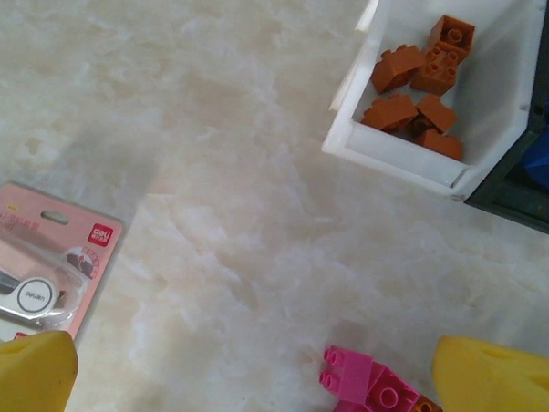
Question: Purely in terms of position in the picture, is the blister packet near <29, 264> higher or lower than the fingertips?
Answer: The blister packet near <29, 264> is higher in the picture.

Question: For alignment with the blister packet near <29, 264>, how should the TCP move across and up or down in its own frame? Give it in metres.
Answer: It's 0.147 m left and 0.056 m down.

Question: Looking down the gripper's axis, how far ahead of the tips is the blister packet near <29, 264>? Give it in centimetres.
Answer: 12.7 cm in the pointing direction.

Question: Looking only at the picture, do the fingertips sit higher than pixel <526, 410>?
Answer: Yes.

